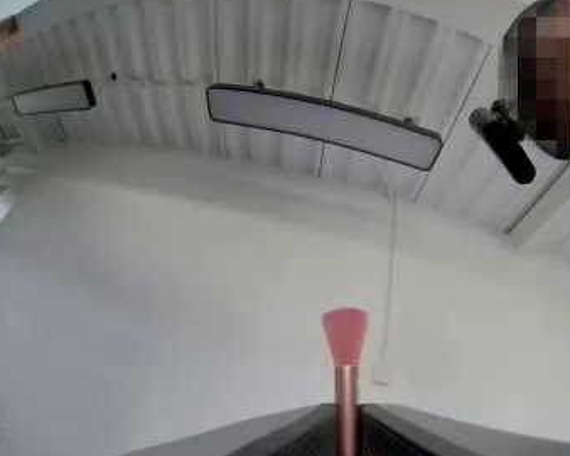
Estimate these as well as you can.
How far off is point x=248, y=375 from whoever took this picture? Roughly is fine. 109 cm
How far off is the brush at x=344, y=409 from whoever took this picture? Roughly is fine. 9 cm
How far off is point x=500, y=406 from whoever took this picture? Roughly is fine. 83 cm
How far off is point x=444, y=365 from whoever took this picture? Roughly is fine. 105 cm
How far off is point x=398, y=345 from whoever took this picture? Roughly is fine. 115 cm
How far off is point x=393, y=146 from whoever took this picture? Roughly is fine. 133 cm
